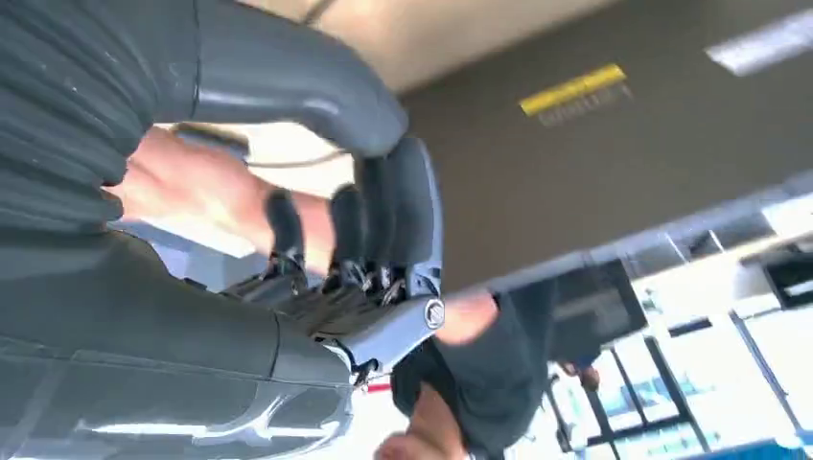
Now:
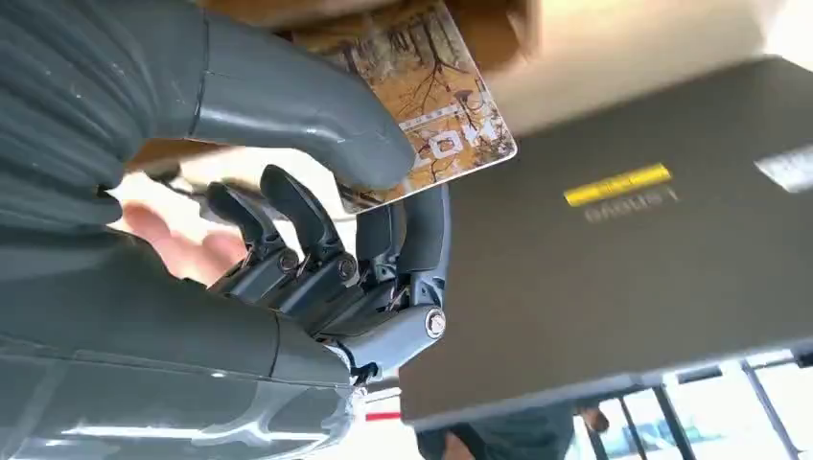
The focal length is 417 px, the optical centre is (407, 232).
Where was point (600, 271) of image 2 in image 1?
[554, 167]
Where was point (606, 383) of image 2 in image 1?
[558, 263]
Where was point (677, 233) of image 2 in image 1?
[629, 123]
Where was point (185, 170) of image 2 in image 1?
hidden
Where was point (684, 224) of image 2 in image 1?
[636, 115]
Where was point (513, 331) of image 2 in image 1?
[468, 229]
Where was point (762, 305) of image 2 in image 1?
[708, 174]
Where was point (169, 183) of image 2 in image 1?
hidden
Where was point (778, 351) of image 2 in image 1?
[723, 213]
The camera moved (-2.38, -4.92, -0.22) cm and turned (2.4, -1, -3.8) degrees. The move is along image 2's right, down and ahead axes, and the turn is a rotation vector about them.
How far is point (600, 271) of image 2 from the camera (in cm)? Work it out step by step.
Same point in image 1: (554, 167)
Lens distortion: small
Corrected for the turn = (554, 167) rotated by (-2.4, 1, 3.8) degrees = (565, 195)
Parallax in y = 195 − 271 = -76 px
Pixels from centre = 195 − 232 = -37 px
Depth = (focal length × move down − pixels from centre × move ahead) ÷ parallax = (417 × (-4.92) − (-37) × (-0.22)) ÷ (-76) = (-2051.64 − 8.14) ÷ (-76) = -2059.78 ÷ (-76) = 27.1 cm
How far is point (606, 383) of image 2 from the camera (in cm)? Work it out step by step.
Same point in image 1: (558, 263)
Lens distortion: small
Corrected for the turn = (558, 263) rotated by (-2.4, 1, 3.8) degrees = (564, 291)
Parallax in y = 291 − 383 = -92 px
Pixels from centre = 291 − 232 = 59 px
Depth = (focal length × move down − pixels from centre × move ahead) ÷ parallax = (417 × (-4.92) − 59 × (-0.22)) ÷ (-92) = (-2051.64 − (-12.98)) ÷ (-92) = -2038.66 ÷ (-92) = 22.2 cm
